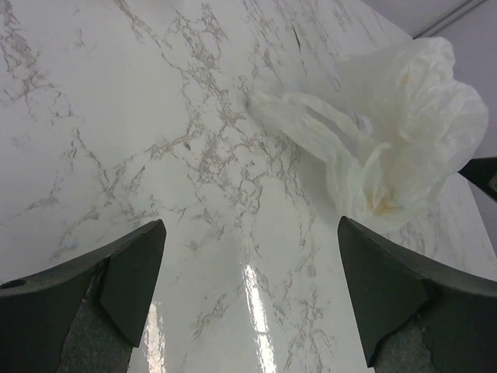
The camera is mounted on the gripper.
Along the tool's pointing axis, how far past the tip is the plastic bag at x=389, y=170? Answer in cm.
Roughly 12.1 cm

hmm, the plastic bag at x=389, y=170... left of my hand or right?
Right

